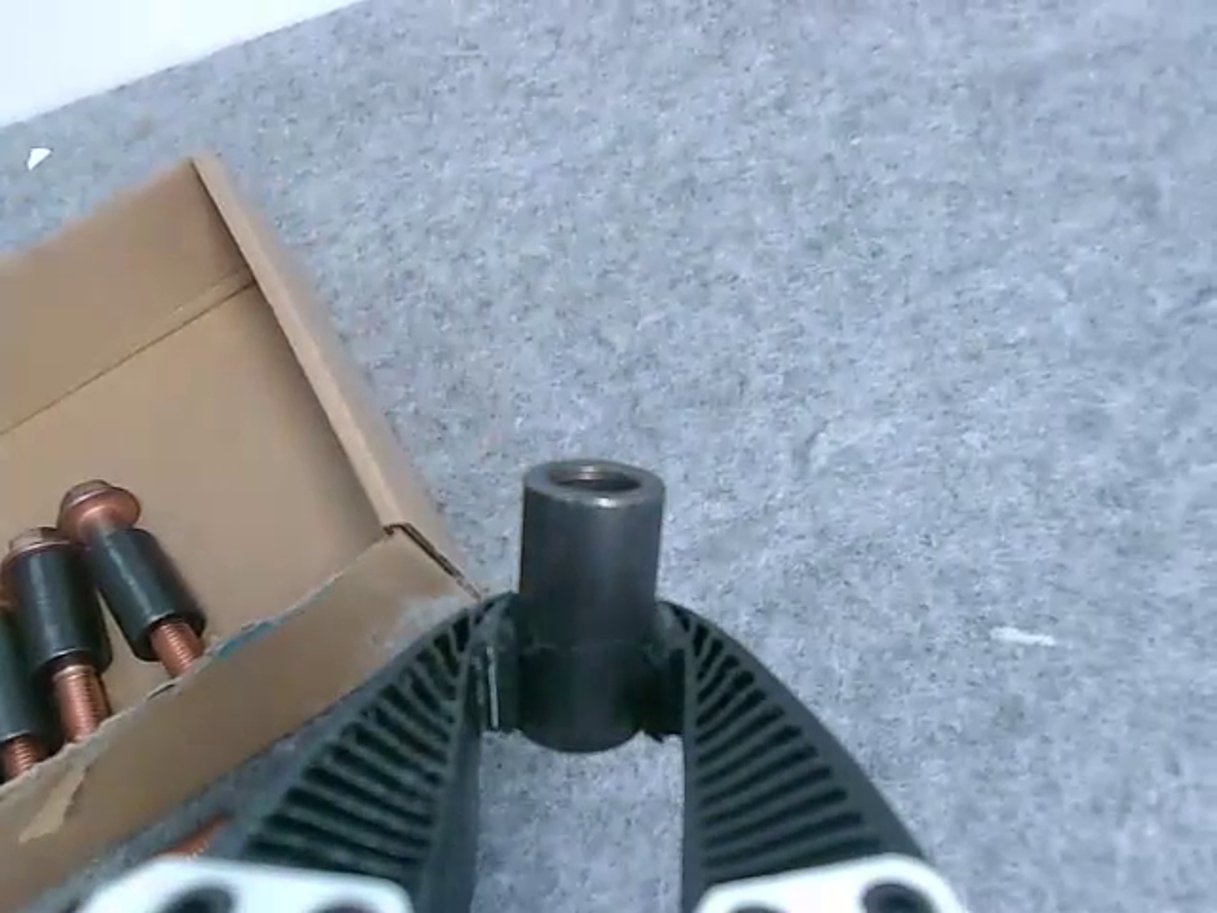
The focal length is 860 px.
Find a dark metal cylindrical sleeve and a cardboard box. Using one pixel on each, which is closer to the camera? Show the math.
Dark metal cylindrical sleeve: pixel (584, 613), depth ≈ 10.9 cm
Cardboard box: pixel (175, 369), depth ≈ 28.1 cm
Comparison: 10.9 < 28.1
Closer: dark metal cylindrical sleeve
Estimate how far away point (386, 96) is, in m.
0.33
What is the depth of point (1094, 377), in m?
0.22
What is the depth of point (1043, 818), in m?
0.17
